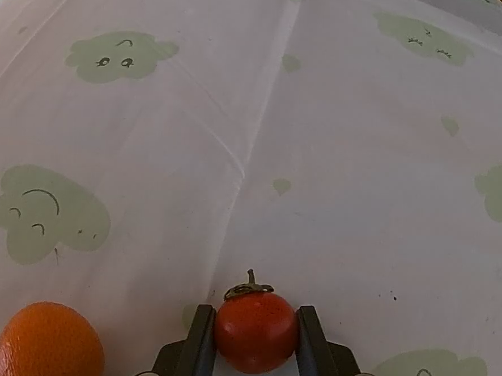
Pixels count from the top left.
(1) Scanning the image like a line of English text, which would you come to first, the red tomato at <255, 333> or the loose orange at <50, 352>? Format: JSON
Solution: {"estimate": "the loose orange"}
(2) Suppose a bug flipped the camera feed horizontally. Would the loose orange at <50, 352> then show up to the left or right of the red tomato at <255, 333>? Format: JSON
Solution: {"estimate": "right"}
